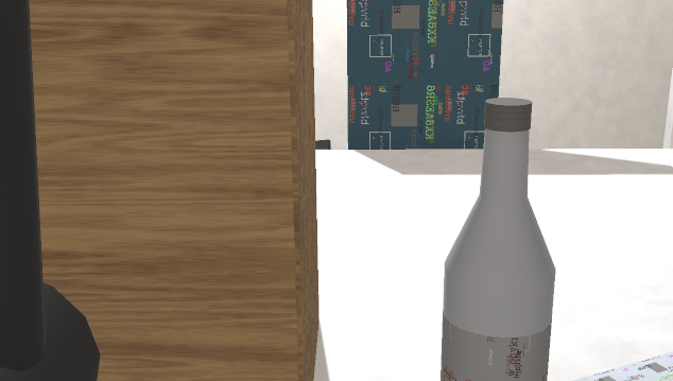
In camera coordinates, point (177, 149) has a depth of 538 mm.
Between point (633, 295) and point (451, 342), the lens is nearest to point (451, 342).
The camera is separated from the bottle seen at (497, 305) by 501 mm.
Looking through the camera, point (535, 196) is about 1321 mm away.
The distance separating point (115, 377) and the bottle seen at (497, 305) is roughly 299 mm.
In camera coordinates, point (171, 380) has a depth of 590 mm.
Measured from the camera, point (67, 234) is 557 mm away.
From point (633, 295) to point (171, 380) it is 592 mm.
